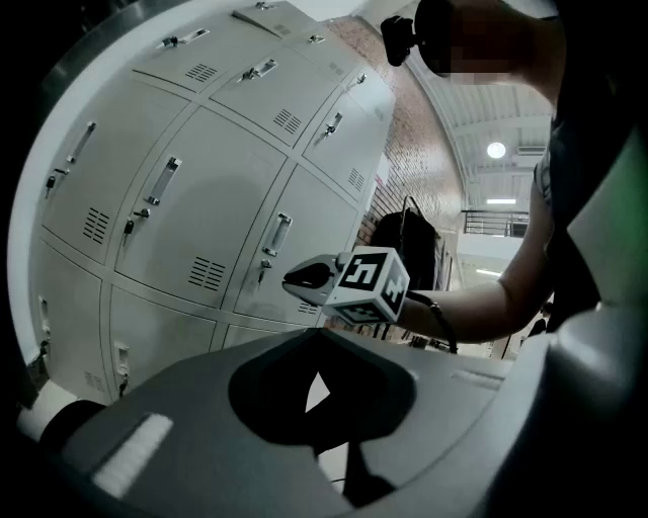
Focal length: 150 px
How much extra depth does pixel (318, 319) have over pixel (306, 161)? about 9.3 cm
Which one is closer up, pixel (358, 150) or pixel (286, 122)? pixel (286, 122)
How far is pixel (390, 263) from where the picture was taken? about 15.0 cm
